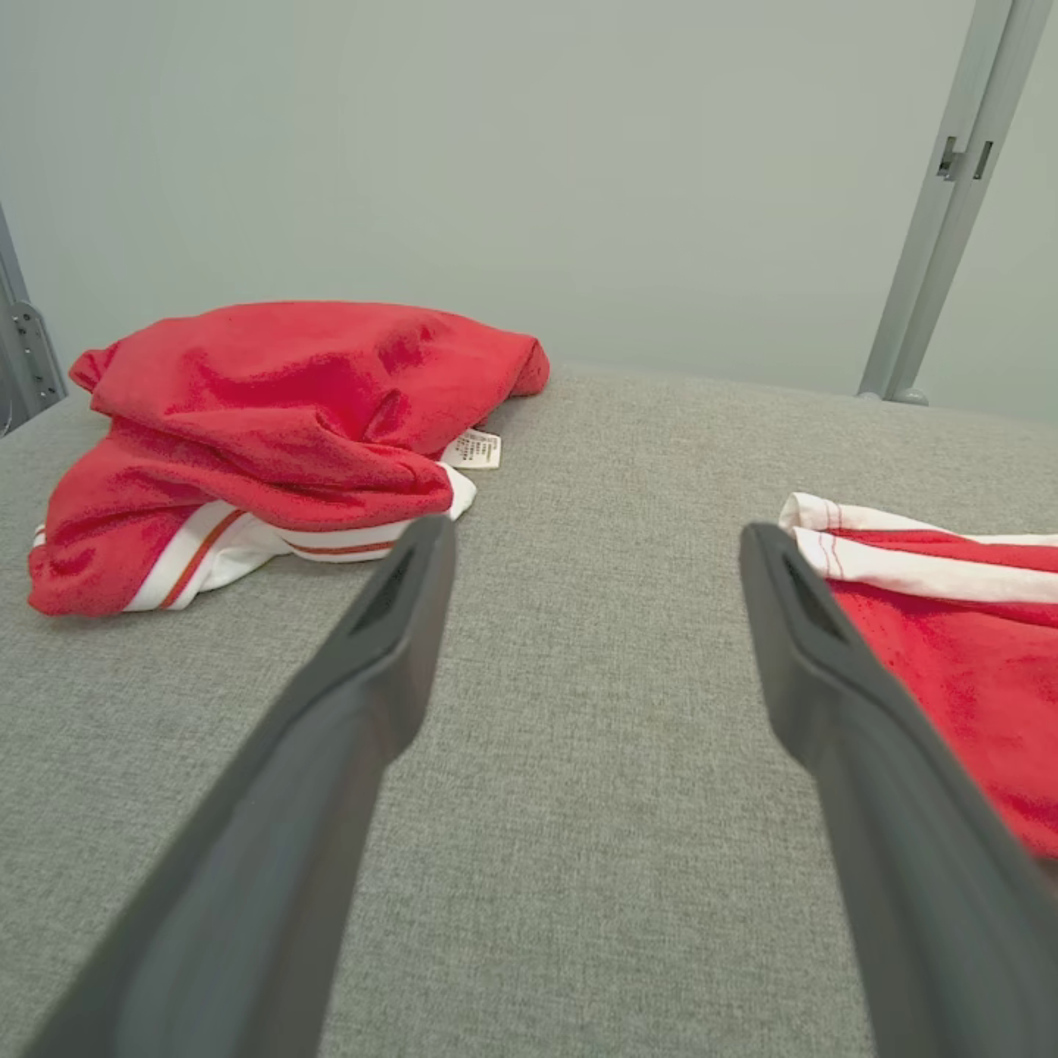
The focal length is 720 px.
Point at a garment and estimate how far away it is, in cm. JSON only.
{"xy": [318, 431], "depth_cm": 24.3}
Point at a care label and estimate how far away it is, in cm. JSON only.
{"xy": [475, 450], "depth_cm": 34.3}
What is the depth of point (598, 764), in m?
0.215
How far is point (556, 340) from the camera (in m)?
0.766
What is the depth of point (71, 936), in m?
0.171
